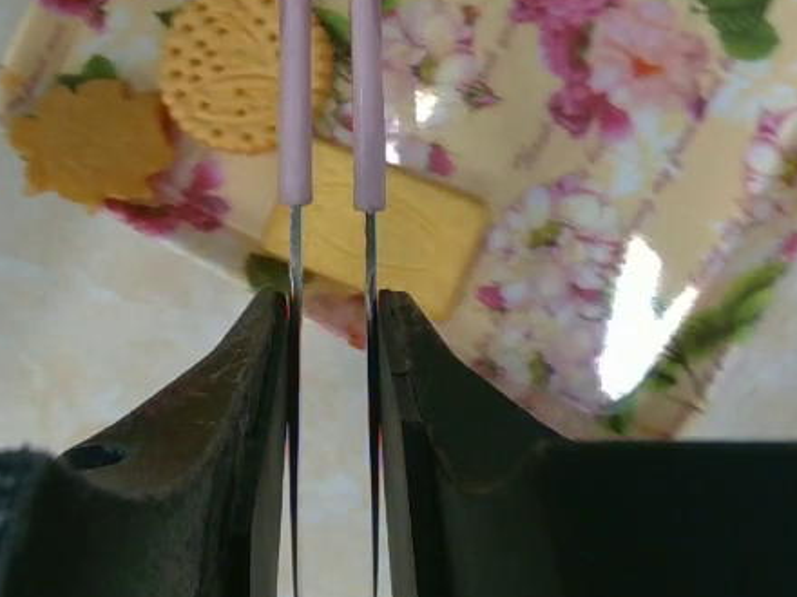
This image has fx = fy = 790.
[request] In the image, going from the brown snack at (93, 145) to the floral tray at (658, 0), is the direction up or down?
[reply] up
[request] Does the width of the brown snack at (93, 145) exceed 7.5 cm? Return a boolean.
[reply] False
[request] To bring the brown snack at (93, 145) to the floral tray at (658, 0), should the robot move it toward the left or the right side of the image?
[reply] right
